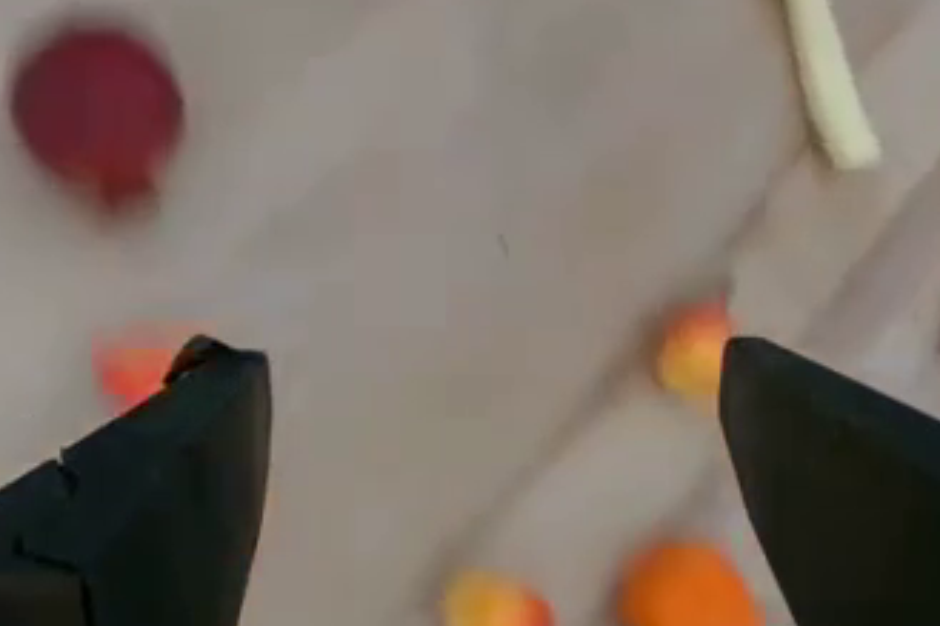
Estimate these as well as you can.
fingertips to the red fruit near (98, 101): 6.0 inches
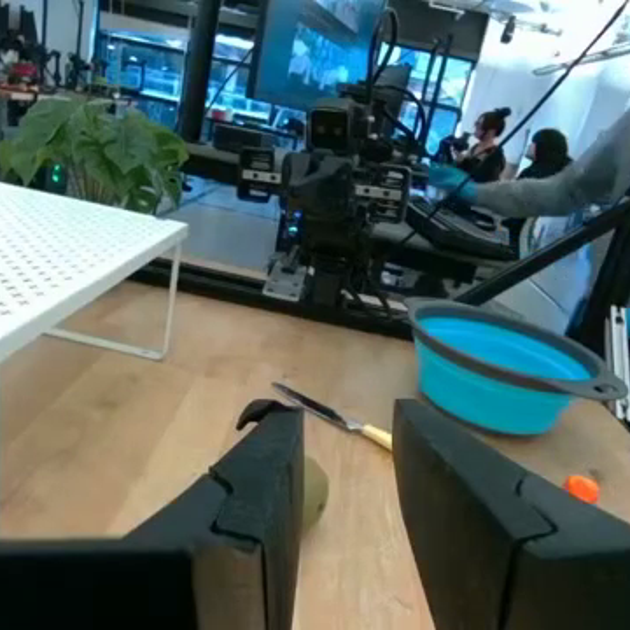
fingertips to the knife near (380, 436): 15.5 inches
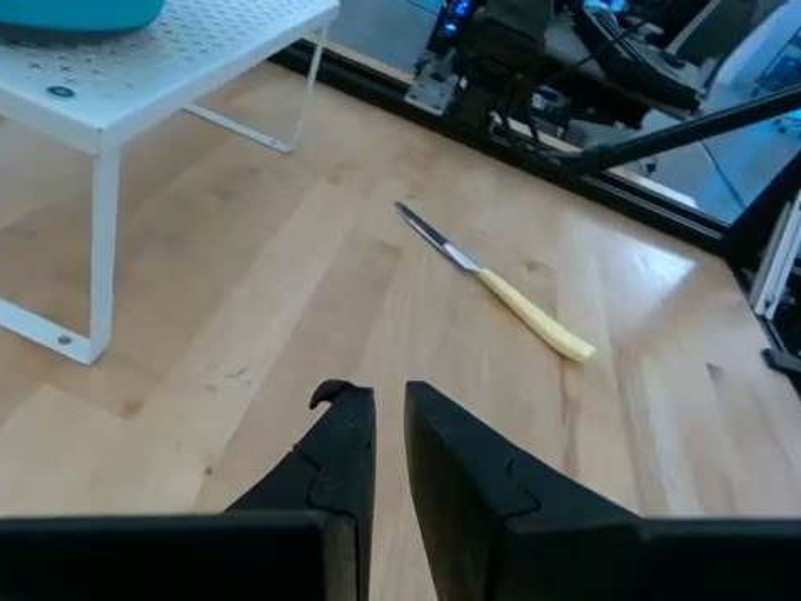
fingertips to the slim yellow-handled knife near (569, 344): 13.4 inches
